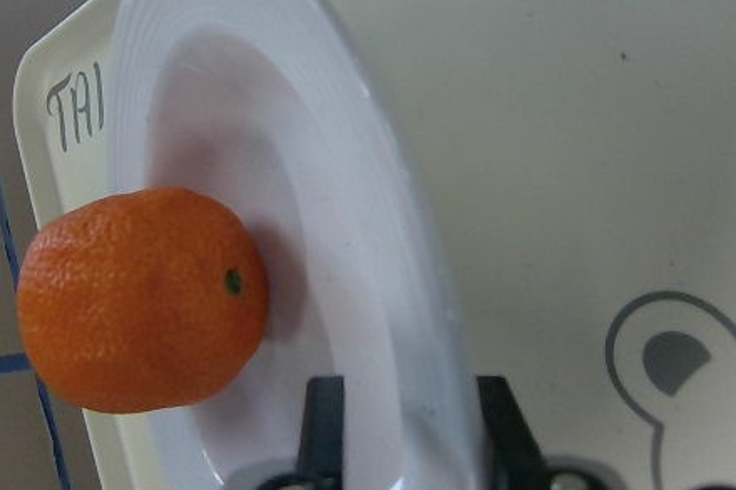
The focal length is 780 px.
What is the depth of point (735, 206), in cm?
17.5
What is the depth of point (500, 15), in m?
0.208
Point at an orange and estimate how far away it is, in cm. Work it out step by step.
Location: (141, 286)
Opposite edges: (18, 319), (264, 282)
Size in the image = √((264 − 18)² + (319 − 282)²) = 249 px
Real size ≈ 7.1 cm
Depth = focal length × real size ÷ size in the image = 780 × 7.1 ÷ 249 = 22.2 cm
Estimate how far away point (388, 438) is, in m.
0.183
